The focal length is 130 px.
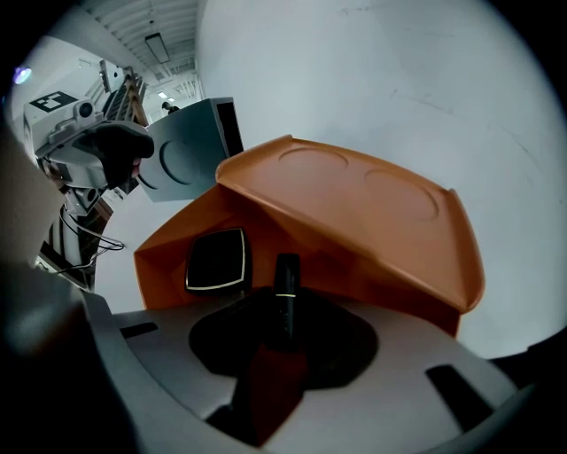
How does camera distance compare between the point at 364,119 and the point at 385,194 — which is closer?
the point at 385,194

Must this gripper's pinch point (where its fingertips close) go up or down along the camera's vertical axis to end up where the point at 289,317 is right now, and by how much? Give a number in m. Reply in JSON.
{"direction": "down", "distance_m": 0.019}

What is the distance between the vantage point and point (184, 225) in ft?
0.401

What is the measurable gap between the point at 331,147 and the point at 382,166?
0.070 m

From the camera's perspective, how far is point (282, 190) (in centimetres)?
10.8

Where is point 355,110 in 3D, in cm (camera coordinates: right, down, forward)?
(12.1, -19.5, 16.7)

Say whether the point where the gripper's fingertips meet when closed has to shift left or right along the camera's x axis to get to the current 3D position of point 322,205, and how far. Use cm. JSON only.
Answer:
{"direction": "right", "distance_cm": 3.4}

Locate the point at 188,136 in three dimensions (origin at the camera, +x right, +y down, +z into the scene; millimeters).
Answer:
(-128, -120, 136)

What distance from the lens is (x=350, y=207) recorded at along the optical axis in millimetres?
90

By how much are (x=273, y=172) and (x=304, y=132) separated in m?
0.210

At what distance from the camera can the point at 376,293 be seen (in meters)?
0.100

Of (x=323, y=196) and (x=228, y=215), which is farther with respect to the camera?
(x=228, y=215)

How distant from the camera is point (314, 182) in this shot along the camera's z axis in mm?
113

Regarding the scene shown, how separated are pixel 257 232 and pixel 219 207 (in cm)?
5.4

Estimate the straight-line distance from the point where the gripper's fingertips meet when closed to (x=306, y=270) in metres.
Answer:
0.034

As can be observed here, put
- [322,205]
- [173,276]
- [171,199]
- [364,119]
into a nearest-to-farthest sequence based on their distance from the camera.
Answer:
[322,205], [173,276], [364,119], [171,199]

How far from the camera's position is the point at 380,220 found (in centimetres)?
8.0

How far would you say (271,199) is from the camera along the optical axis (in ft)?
0.334

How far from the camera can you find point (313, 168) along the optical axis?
0.128 meters

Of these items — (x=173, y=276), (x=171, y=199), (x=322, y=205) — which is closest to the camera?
(x=322, y=205)

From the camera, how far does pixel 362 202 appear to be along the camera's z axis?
0.303ft

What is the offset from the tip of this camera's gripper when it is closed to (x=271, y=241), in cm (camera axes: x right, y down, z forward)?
(-0.7, -3.6, 3.7)

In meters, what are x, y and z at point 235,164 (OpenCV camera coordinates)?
(-0.054, -0.068, 0.136)

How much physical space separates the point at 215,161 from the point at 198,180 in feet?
0.172

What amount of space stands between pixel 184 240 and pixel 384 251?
0.180 m

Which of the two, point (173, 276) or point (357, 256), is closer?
point (357, 256)

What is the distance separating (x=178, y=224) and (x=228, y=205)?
6.0cm
